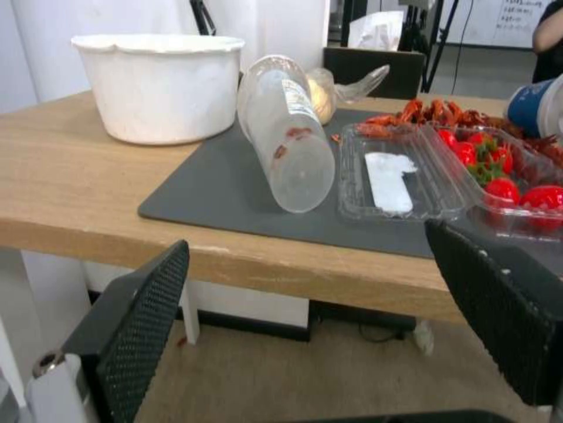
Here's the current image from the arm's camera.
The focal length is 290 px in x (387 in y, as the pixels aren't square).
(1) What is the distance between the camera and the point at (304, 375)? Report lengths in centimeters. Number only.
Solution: 102.5
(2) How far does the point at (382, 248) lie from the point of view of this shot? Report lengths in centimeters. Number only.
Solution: 21.7
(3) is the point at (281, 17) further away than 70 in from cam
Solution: no
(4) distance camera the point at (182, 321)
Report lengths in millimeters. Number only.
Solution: 1159
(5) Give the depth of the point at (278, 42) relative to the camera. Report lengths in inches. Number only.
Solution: 28.3
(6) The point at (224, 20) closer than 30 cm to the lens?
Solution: no
